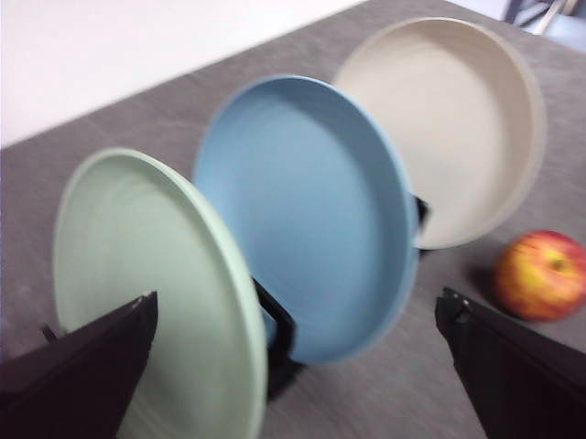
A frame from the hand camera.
If the photo were rotated 360 degrees, which side would the green plate at x=174, y=261 end up on, right or left? -> left
After spinning the image a half circle, would the green plate at x=174, y=261 lie left or right of centre? -> right
